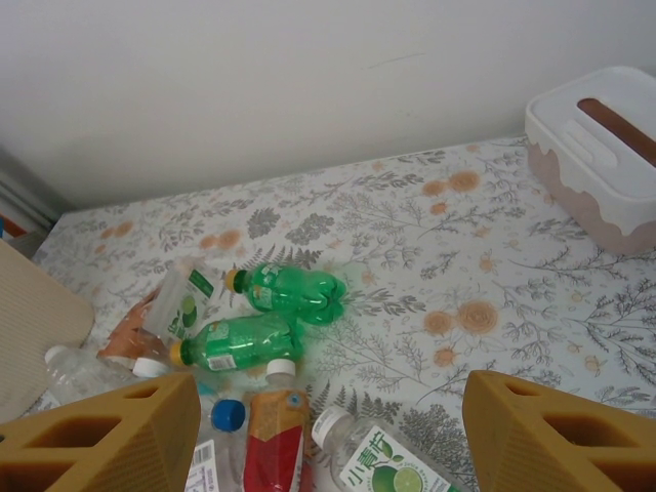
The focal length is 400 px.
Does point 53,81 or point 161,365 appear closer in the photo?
point 161,365

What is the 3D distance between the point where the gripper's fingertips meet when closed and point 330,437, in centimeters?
30.0

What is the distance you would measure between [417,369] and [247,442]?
17.9 cm

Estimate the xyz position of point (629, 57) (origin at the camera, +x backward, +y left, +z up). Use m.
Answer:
(-0.507, -0.381, 0.237)

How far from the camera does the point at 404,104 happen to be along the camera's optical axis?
60.4 cm

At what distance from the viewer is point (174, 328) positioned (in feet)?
1.63

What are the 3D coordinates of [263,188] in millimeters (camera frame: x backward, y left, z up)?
(-686, 111, 97)

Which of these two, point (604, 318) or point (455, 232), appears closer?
point (604, 318)

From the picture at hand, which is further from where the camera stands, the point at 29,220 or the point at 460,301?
the point at 29,220

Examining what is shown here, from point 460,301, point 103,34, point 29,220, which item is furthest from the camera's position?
point 29,220

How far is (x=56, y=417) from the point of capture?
0.229 ft

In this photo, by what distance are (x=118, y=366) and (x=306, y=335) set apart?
0.24 m

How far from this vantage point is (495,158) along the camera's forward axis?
546 millimetres

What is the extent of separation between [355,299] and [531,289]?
0.19 metres

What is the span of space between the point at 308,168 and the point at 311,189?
107mm

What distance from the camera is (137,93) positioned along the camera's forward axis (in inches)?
26.03

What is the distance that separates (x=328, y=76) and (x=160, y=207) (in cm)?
40.2

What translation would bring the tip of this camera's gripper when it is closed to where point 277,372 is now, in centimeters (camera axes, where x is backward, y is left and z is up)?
(-32.3, 5.4, -9.8)

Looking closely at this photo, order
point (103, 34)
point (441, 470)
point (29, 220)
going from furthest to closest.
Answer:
point (29, 220) > point (103, 34) > point (441, 470)

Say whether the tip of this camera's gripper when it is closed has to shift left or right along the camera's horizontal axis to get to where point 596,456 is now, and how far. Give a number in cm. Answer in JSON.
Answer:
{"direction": "right", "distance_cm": 3.8}

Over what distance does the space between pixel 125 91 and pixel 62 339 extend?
40.3 cm

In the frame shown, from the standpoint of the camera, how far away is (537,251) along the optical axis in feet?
1.45

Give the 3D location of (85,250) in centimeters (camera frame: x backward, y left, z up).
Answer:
(-76.3, 46.4, -1.0)

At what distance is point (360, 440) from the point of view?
34.6cm

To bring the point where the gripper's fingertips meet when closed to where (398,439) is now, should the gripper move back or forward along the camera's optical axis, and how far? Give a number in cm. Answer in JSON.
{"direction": "forward", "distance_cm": 24.7}

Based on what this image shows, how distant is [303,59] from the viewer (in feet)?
1.88

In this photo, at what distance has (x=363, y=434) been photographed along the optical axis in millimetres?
348
